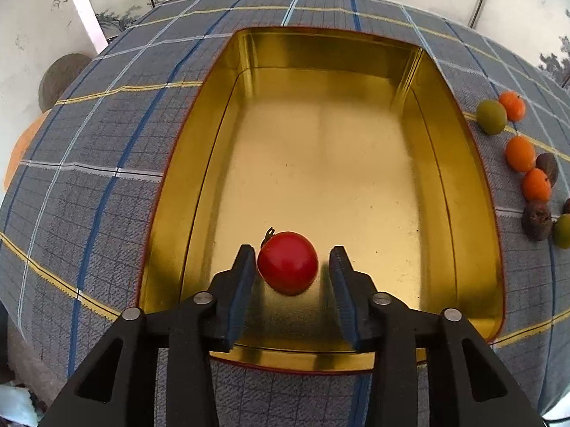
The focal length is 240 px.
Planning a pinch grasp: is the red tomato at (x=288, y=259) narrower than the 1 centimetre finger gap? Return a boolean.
false
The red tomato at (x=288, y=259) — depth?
11.3 centimetres
